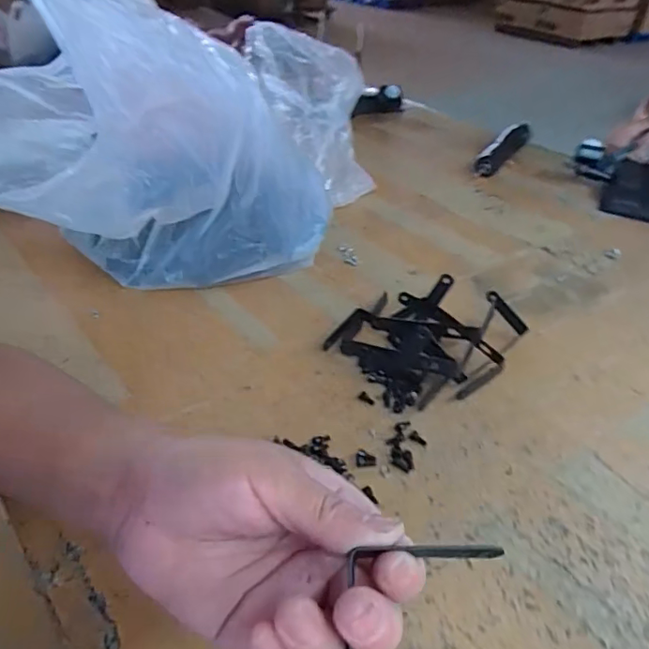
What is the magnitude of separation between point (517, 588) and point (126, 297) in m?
0.395

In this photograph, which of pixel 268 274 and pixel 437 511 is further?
pixel 268 274

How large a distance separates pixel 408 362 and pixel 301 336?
0.101 metres

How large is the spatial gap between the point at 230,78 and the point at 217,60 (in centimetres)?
1.4

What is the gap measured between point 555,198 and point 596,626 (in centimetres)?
61.5

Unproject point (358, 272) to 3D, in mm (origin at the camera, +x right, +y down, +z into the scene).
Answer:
(35, -54, 570)

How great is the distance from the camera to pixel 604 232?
2.294 ft

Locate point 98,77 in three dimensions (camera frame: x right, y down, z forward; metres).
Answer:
(-0.141, -0.154, 0.336)

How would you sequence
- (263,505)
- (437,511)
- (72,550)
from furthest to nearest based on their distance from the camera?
1. (437,511)
2. (72,550)
3. (263,505)

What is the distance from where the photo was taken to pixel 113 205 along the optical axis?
424 mm

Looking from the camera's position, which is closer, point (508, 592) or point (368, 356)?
point (508, 592)

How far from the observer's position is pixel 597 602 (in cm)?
30.7

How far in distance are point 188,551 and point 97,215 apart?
1.065 feet

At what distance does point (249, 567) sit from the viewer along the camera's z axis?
0.195 m

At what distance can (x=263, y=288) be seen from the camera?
54.2 cm

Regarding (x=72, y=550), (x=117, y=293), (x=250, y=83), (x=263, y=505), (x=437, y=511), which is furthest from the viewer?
(x=117, y=293)

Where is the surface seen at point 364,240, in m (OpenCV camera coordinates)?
(0.045, -0.096, 0.625)

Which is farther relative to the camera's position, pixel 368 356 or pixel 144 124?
pixel 368 356

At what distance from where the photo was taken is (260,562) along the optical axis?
0.197 metres

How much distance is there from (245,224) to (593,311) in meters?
0.352

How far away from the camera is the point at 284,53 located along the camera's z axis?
2.364ft

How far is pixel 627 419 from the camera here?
42.8cm

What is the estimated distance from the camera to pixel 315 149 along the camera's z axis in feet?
2.176
